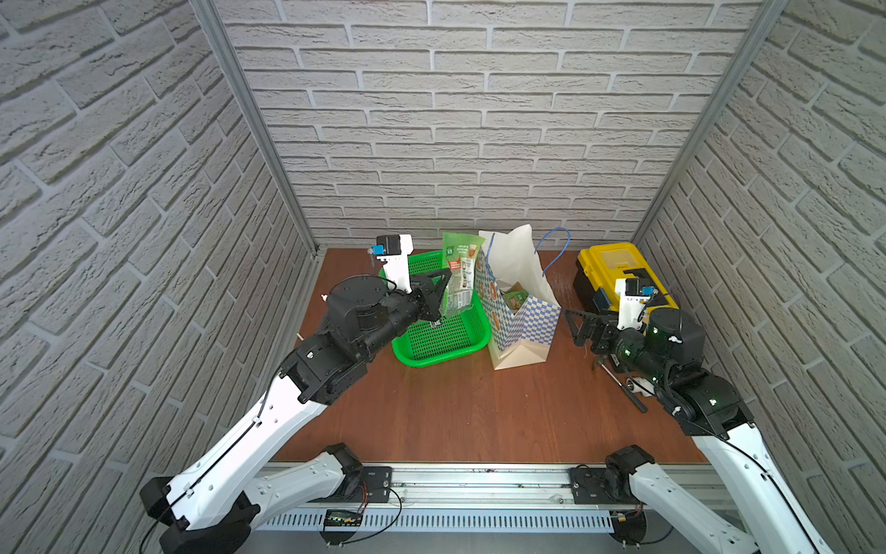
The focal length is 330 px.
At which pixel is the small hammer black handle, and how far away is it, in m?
(600, 359), 0.945 m
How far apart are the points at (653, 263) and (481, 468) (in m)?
0.860
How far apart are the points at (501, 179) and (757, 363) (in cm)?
78.9
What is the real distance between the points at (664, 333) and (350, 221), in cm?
100.9
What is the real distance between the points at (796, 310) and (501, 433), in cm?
66.6
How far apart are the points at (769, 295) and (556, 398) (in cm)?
52.0
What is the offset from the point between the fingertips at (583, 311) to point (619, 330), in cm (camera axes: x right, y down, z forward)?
2.4, 2.4, -10.2
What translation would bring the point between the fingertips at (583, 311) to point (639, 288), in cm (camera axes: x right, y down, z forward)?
4.6, -5.1, -12.3
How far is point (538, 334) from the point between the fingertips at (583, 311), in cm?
18.4
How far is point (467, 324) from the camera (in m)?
1.015
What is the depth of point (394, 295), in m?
0.529
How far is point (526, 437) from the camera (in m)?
0.829
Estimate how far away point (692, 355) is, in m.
0.472
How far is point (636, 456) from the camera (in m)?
0.669
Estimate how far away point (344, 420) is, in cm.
84.6
